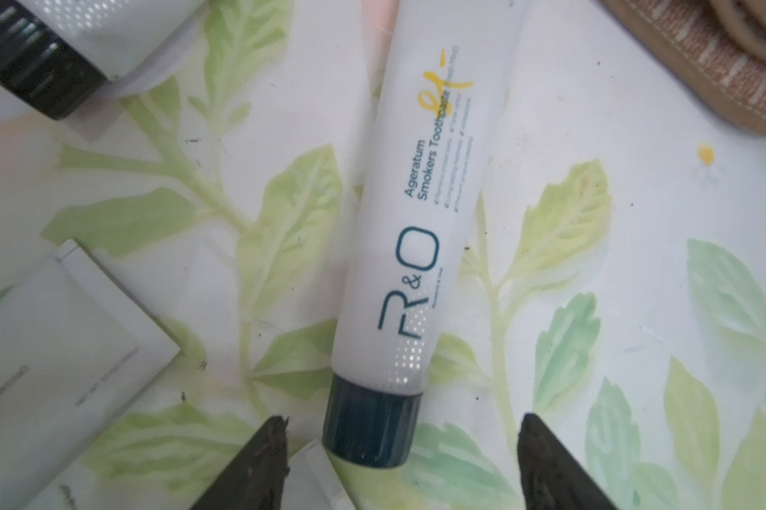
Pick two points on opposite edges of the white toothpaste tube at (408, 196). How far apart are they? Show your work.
Physical size ≈ 3.6 cm
Edge pixels: (365, 186), (473, 211)
Size in the image = √((473 - 365)² + (211 - 186)²) = 111 px
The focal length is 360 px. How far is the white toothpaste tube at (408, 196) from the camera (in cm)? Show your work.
Depth = focal length · physical size / size in the image = 360 · 3.6 / 111 = 11.7 cm
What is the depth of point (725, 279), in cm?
14.2
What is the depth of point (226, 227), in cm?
11.8
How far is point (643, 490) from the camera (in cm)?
13.3
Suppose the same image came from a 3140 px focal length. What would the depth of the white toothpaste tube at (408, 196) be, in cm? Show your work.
Depth = focal length · physical size / size in the image = 3140 · 3.6 / 111 = 101.8 cm
